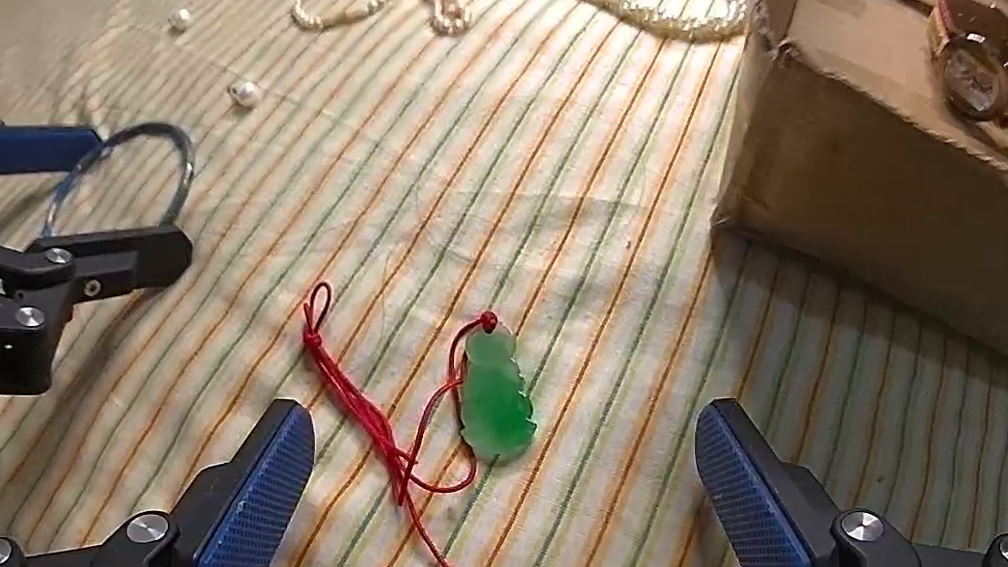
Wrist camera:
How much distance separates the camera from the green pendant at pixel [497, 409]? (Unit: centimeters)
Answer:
About 12.9 cm
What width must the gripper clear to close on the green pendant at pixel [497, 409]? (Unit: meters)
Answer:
About 0.015 m
